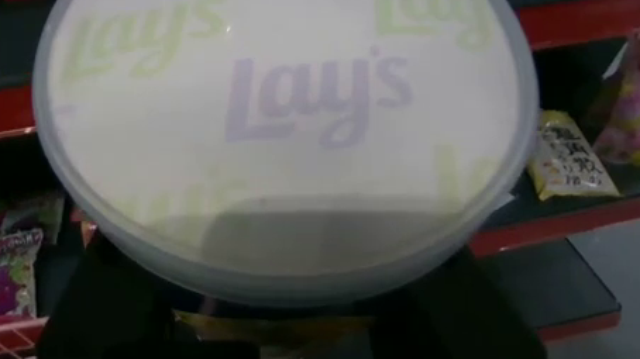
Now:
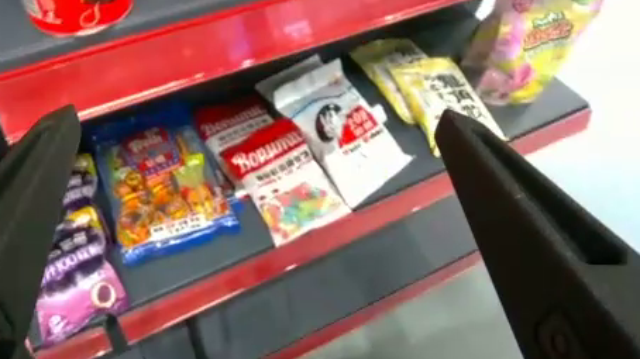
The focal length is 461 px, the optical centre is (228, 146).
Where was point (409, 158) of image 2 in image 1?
[511, 197]
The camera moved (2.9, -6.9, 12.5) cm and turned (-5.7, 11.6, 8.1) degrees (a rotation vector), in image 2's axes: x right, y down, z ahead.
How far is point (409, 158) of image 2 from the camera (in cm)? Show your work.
Same point in image 1: (511, 197)
Lens distortion: small
With the camera's turn undone = (511, 197) rotated by (5.7, -11.6, -8.1) degrees = (396, 118)
Disparity in y = 118 - 158 = -40 px
Pixels from centre = 118 - 146 = -28 px
Depth = (focal length * move down - pixels from centre * move ahead) / disparity = (461 * (-6.9) - (-28) * 12.5) / (-40) = (-3180.9 - (-350)) / (-40) = -2830.9 / (-40) = 70.8 cm
